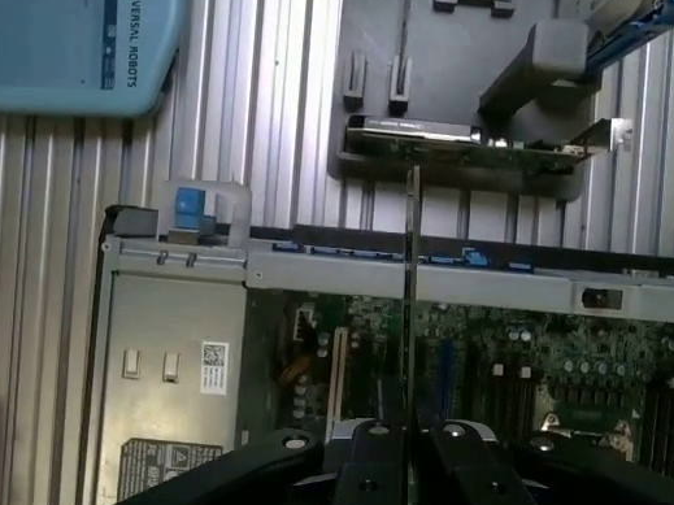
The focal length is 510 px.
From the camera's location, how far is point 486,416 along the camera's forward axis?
39.1 centimetres

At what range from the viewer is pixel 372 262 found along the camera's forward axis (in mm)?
245

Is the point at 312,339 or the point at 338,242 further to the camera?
the point at 338,242

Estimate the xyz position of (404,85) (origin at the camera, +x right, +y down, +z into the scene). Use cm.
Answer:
(5.2, -12.8, 38.5)

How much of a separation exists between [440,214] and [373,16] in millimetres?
169

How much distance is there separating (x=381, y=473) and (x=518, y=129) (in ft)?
1.20

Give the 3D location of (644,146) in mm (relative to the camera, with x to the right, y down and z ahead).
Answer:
(254, -88, 403)

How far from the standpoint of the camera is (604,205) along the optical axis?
15.95 inches

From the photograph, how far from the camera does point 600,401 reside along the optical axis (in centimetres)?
38.2

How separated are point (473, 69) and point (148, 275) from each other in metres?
0.29

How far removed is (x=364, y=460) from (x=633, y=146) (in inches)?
16.12

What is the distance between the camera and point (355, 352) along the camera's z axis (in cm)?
39.6

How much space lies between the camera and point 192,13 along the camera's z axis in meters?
0.42

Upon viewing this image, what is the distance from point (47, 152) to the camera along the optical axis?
1.388 ft

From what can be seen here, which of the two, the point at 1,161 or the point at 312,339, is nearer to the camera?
the point at 312,339

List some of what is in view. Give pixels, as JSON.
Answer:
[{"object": "ram", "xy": [411, 310]}]

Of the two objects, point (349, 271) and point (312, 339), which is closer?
point (349, 271)

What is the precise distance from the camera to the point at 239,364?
10.04 inches
